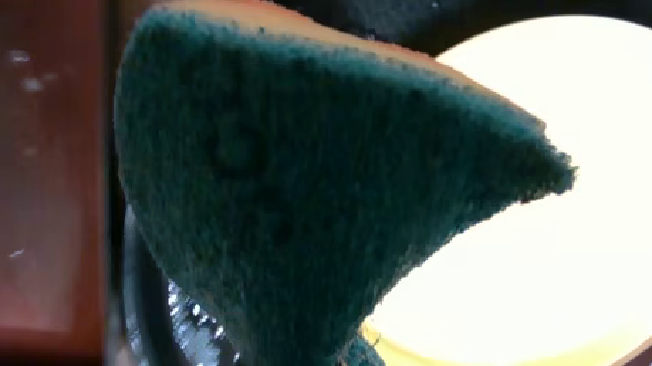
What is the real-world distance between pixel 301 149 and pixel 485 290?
7.88 inches

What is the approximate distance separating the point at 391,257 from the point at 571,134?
0.569ft

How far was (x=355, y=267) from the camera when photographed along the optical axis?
0.07m

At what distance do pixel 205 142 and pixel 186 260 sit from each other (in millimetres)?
21

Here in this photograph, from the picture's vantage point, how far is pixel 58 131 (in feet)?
0.60

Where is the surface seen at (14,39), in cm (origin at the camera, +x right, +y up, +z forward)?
(-12.0, 5.6, 17.1)

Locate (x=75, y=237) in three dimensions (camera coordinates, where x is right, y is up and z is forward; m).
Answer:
(-0.114, -0.025, 0.201)

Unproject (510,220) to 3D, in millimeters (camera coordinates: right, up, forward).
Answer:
(87, -18, 226)

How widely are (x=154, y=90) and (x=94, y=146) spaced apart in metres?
0.14

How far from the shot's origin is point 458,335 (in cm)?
24.6

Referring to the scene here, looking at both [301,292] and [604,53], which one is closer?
[301,292]

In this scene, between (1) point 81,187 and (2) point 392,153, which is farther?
(1) point 81,187

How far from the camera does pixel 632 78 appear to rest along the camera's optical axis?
0.681 feet

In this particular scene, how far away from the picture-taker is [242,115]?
6.6cm

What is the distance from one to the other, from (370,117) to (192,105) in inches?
1.02

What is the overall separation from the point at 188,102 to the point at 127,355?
0.20 metres

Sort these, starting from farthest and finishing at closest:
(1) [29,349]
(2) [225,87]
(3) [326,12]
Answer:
(1) [29,349] → (3) [326,12] → (2) [225,87]

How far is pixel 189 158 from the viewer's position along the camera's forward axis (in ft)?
0.23

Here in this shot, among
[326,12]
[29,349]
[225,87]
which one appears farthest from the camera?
[29,349]

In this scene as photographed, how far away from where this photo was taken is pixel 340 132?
67mm

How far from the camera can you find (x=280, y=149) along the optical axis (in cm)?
6.6

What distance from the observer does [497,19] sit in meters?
0.19
